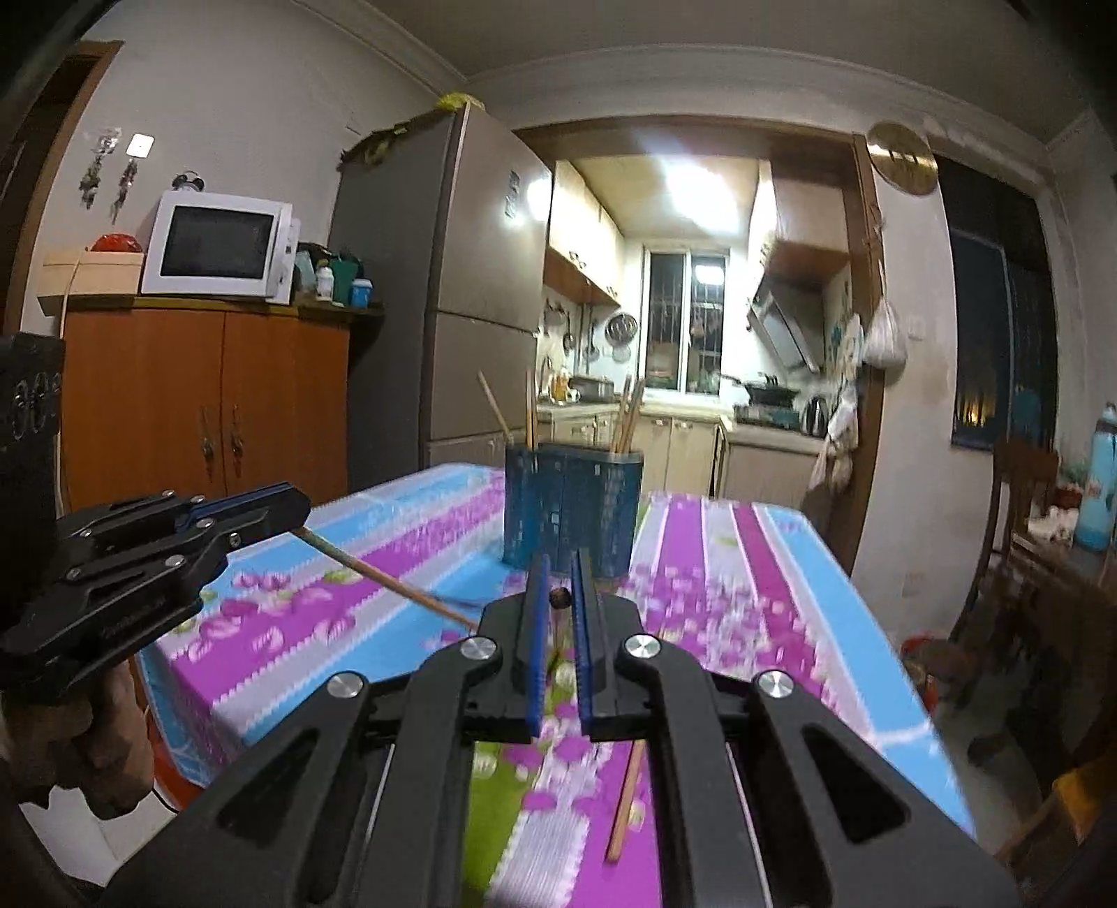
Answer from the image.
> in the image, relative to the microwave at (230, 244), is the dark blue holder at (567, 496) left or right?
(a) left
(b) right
(b)
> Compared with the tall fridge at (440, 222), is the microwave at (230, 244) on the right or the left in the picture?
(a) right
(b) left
(b)
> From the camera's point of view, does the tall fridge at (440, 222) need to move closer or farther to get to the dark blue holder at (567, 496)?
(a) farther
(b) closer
(b)
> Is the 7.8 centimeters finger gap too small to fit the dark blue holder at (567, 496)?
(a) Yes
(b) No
(a)
